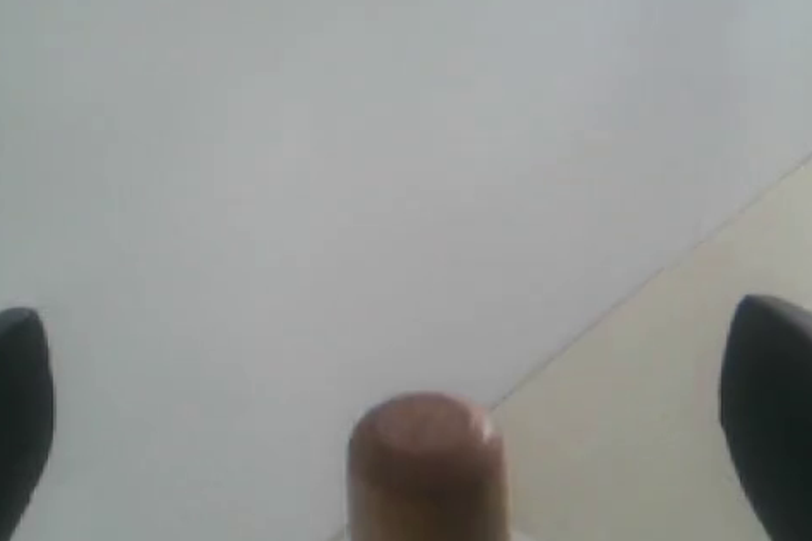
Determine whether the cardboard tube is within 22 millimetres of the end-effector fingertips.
Yes.
